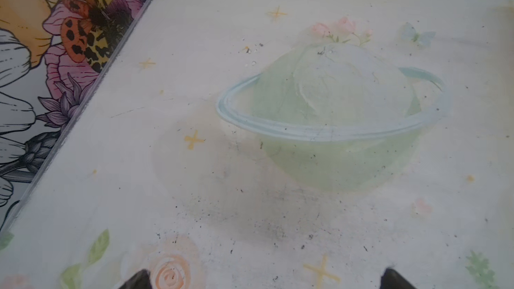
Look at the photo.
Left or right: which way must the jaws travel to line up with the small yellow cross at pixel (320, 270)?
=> Right.
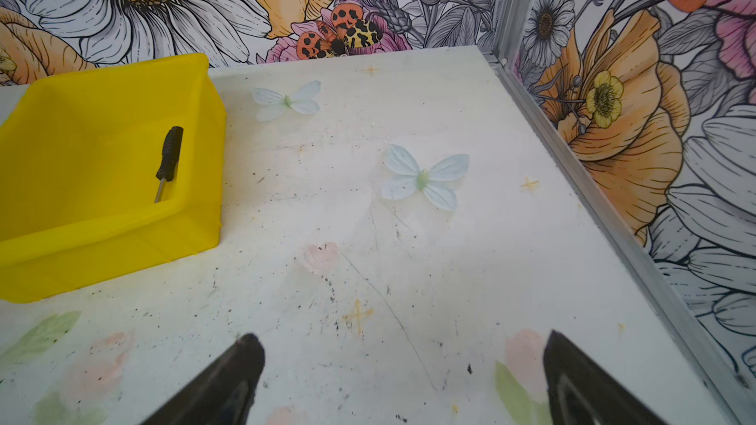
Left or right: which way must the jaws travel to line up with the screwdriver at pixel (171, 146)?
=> Left.
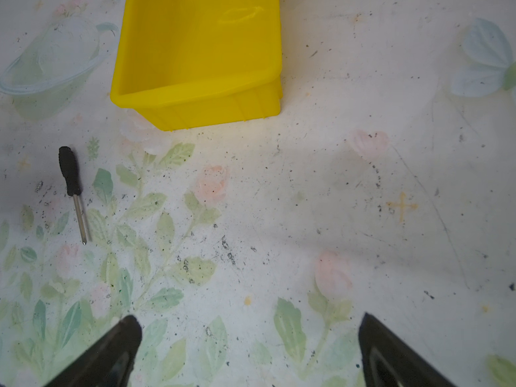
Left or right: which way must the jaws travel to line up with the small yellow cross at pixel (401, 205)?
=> Right.
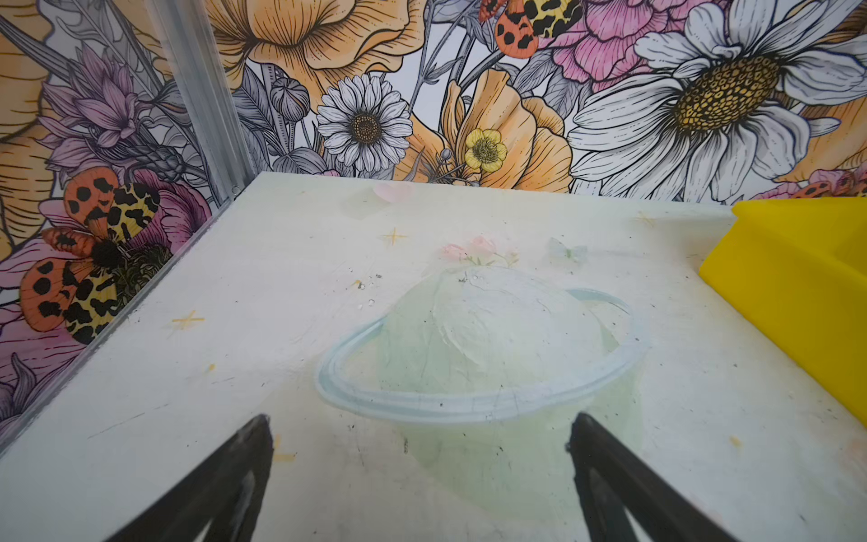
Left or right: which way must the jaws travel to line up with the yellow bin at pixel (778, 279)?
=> Right.
